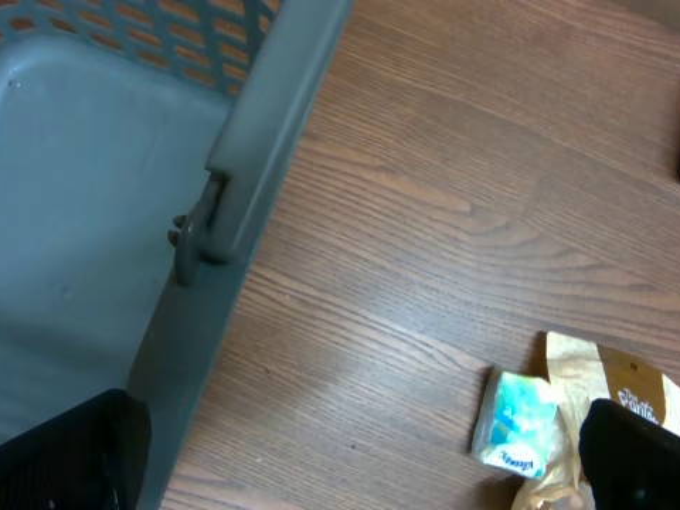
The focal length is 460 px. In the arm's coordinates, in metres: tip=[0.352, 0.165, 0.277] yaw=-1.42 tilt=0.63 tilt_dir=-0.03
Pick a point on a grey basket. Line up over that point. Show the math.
Grey basket: at (108, 112)
Where the gripper would land: (313, 352)
Offset right in the image ≈ -0.174 m
Offset up in the image ≈ 0.193 m
Image right, in the arm's axes = (cos(yaw), sin(yaw)) = (cos(-1.42), sin(-1.42)) = (0.150, -0.989)
Image up, in the arm's axes = (-sin(yaw), cos(yaw)) = (0.989, 0.150)
Move = offset right × image right + offset up × image up = -0.174 × (0.150, -0.989) + 0.193 × (0.989, 0.150) = (0.165, 0.201) m
Target = tip + move = (0.352, 0.165) + (0.165, 0.201) = (0.517, 0.366) m
Distance to move = √(0.165² + 0.201²) = 0.260 m
Lined up before moving (within 0.02 m)? 0.260 ≥ 0.02, so no
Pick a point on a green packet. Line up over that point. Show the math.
Green packet: at (517, 439)
Where the gripper would land: (313, 352)
Offset right in the image ≈ 0.155 m
Offset up in the image ≈ -0.064 m
Image right, in the arm's axes = (cos(yaw), sin(yaw)) = (cos(-1.42), sin(-1.42)) = (0.150, -0.989)
Image up, in the arm's axes = (-sin(yaw), cos(yaw)) = (0.989, 0.150)
Move = offset right × image right + offset up × image up = 0.155 × (0.150, -0.989) + (-0.064) × (0.989, 0.150) = (-0.040, -0.163) m
Target = tip + move = (0.352, 0.165) + (-0.040, -0.163) = (0.312, 0.002) m
Distance to move = √((-0.040)² + (-0.163)²) = 0.168 m
Lined up before moving (within 0.02 m)? 0.168 ≥ 0.02, so no
